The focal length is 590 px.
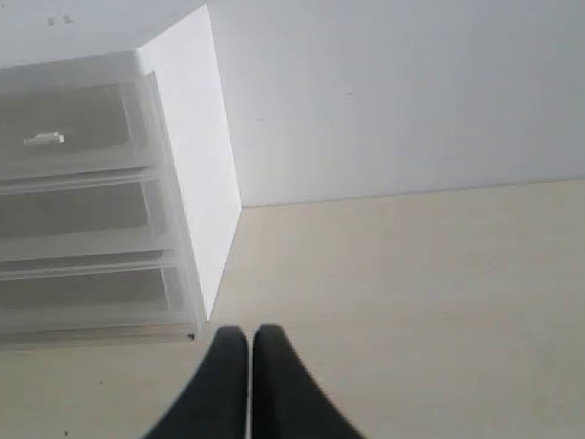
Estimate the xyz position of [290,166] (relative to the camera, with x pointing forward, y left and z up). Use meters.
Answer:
(0.692, 0.002, 0.062)

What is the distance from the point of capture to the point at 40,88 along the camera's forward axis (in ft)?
1.314

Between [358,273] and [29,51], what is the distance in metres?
0.341

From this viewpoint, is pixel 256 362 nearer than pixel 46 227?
Yes

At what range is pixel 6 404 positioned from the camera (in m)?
0.447

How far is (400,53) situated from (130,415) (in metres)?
0.438

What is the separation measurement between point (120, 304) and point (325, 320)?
0.580 feet

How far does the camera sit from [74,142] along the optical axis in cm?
44.8

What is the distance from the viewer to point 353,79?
0.641 metres

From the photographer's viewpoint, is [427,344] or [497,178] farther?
[497,178]

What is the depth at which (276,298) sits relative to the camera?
1.761 ft

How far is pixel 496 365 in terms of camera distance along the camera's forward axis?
42.7 centimetres

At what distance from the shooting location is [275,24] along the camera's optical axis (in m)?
0.617

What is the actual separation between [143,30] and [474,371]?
358mm

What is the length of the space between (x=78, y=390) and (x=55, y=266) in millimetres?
102

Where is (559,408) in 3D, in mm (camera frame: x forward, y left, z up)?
(386, -165, -117)

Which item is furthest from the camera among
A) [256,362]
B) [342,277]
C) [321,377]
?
[342,277]

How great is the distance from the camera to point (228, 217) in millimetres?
635

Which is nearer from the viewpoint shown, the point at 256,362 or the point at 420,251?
the point at 256,362

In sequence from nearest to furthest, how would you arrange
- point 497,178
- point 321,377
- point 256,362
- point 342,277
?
point 256,362
point 321,377
point 342,277
point 497,178

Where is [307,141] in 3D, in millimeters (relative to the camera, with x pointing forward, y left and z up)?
(676, -17, 89)

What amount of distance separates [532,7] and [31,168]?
0.491 m

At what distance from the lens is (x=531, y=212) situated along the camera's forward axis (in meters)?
0.633
